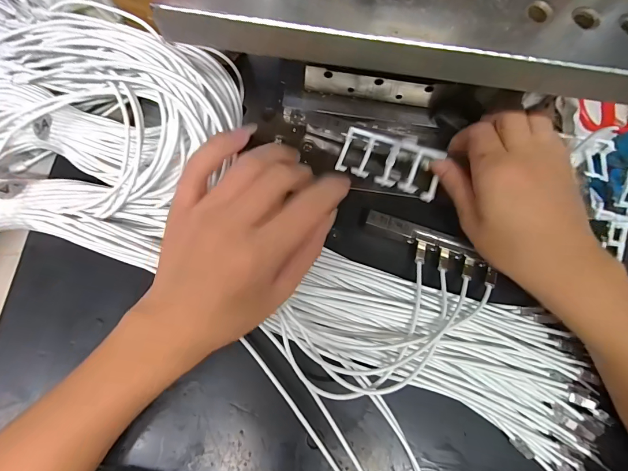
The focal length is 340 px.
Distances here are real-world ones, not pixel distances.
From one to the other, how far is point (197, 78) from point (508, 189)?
248mm

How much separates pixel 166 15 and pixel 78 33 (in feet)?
0.604

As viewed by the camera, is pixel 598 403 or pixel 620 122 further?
pixel 620 122

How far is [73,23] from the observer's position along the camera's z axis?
0.285 meters

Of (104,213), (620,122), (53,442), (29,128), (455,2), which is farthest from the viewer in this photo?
(620,122)

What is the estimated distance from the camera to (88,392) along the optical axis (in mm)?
220

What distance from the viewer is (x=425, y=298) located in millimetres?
301

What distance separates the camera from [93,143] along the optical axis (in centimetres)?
29.4

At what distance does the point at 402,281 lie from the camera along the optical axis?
1.007 feet

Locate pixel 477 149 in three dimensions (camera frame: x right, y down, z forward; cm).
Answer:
(13.0, -6.8, 27.3)

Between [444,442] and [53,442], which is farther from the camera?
[444,442]

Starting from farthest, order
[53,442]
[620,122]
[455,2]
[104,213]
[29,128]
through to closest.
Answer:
[620,122]
[29,128]
[104,213]
[53,442]
[455,2]

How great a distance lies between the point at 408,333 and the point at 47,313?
0.995ft

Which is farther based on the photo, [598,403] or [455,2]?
[598,403]

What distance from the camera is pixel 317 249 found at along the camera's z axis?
244mm

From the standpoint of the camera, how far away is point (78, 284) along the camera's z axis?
11.66 inches

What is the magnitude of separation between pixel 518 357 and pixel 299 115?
29.8cm

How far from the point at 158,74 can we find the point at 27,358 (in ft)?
0.833

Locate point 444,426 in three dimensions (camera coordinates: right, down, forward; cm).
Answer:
(10.8, 15.8, 28.5)

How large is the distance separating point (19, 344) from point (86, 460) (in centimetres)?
12.5

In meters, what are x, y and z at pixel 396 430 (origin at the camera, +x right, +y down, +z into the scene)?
(0.067, 0.157, 0.278)

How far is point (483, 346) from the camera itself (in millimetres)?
286

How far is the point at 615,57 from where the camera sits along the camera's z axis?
0.169 m
